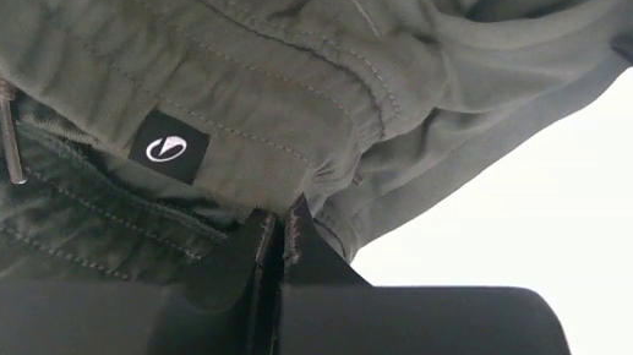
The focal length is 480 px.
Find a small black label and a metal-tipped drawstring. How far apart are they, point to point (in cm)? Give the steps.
Small black label: at (169, 146), depth ≈ 12.6 cm
Metal-tipped drawstring: at (3, 91), depth ≈ 12.5 cm
Offset in the image plane ≈ 4.6 cm
Depth offset = 12.6 − 12.5 = 0.1 cm
Total distance = √(offset in the image plane² + depth offset²) = √(4.6² + 0.1²) = 4.6 cm
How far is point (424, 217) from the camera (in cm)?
22.7
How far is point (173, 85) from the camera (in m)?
0.130
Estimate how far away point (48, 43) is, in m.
0.119
